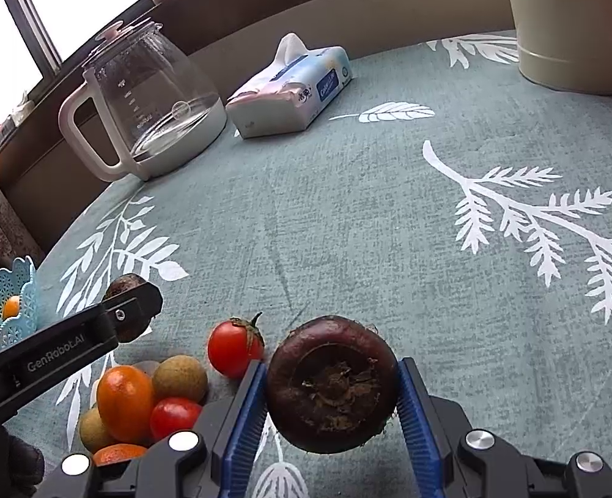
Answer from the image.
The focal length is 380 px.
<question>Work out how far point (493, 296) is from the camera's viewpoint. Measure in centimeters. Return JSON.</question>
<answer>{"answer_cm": 14.9}</answer>
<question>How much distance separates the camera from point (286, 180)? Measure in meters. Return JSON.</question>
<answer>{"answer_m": 0.289}</answer>
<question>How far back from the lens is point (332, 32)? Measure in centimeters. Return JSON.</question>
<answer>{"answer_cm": 51.7}</answer>
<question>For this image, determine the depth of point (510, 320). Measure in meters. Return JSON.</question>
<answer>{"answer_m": 0.137}</answer>
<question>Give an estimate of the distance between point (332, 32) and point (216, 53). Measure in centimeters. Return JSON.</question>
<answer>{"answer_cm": 20.2}</answer>
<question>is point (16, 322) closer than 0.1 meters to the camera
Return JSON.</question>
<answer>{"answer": false}</answer>
